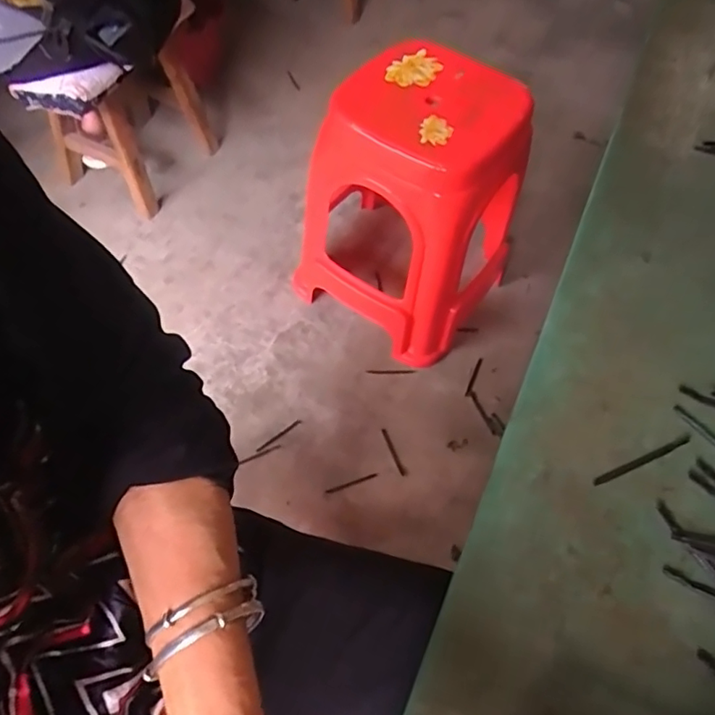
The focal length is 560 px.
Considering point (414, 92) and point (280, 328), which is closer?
point (414, 92)

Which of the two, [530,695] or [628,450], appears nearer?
[530,695]

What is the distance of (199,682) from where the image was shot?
0.856 ft

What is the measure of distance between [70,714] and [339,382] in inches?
34.96

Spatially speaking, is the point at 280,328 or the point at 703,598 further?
the point at 280,328

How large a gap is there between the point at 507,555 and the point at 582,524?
0.07 meters

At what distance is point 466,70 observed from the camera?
92.9 cm

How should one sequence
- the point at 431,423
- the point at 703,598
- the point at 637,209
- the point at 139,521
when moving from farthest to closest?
1. the point at 431,423
2. the point at 637,209
3. the point at 703,598
4. the point at 139,521

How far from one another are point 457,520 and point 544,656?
666mm

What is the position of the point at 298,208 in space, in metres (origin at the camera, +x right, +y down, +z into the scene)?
(-0.150, -0.377, 1.416)

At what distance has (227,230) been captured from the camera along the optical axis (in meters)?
1.37

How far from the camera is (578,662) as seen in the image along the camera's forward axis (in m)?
0.40

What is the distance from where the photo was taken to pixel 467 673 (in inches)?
15.65

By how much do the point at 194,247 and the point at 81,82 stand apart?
379mm

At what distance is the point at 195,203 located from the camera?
1.38 m

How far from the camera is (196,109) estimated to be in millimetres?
1438

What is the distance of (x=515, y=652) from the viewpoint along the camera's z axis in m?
0.40

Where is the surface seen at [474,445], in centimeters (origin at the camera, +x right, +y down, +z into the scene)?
(23.0, 17.2, 111.1)

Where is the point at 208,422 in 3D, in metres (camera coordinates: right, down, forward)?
(-0.089, 0.039, 0.335)

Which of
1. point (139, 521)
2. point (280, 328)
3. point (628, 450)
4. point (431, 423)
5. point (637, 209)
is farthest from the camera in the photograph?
point (280, 328)

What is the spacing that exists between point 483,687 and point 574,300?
1.182 ft

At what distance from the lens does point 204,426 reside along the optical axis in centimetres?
33.1

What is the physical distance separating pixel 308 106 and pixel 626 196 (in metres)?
1.23
